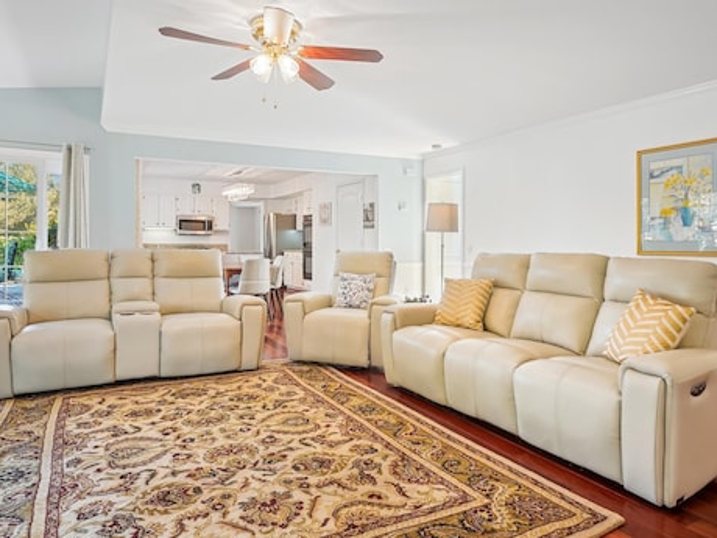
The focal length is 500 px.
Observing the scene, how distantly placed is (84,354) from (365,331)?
6.95ft

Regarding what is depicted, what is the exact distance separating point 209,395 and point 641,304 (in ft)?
9.20

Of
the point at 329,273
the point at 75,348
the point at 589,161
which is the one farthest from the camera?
the point at 329,273

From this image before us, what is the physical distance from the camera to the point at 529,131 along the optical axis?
546 centimetres

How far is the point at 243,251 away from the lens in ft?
35.4

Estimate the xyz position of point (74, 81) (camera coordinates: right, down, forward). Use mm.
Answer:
(-2965, -1959, 5166)

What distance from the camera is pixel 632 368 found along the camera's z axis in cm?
209

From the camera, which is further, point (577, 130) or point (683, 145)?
point (577, 130)

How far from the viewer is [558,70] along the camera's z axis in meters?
3.86

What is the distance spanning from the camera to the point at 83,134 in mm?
5466

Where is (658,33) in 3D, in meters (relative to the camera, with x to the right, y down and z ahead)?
(1.96, -1.54, 3.13)

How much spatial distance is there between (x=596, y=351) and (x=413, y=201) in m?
4.76

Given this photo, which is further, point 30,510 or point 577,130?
point 577,130

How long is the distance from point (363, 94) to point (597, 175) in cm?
241

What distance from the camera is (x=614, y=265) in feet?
9.69

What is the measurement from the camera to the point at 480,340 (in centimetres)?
309

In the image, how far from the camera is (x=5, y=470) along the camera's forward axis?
244 centimetres

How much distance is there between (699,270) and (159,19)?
11.4ft

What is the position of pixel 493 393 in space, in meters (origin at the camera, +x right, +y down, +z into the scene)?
(0.75, 0.69, 2.79)

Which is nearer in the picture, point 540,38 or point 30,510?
point 30,510

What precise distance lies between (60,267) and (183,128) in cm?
224

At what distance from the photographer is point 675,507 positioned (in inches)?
81.1

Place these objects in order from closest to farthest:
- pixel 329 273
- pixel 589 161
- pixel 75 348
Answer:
1. pixel 75 348
2. pixel 589 161
3. pixel 329 273
